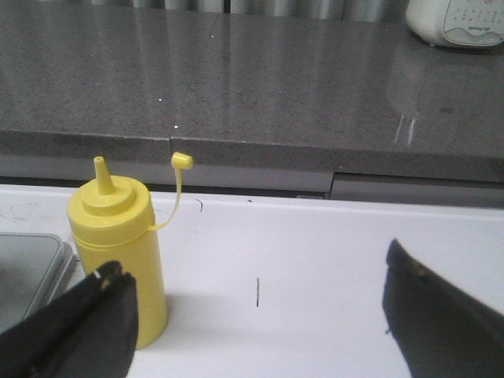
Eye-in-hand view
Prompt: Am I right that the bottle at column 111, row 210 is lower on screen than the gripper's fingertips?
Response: no

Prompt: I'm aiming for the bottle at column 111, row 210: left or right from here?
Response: left

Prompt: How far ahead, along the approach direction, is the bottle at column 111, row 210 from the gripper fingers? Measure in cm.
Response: 15.4

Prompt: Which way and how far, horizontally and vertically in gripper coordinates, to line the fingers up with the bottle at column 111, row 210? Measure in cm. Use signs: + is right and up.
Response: [-10.3, -4.7]

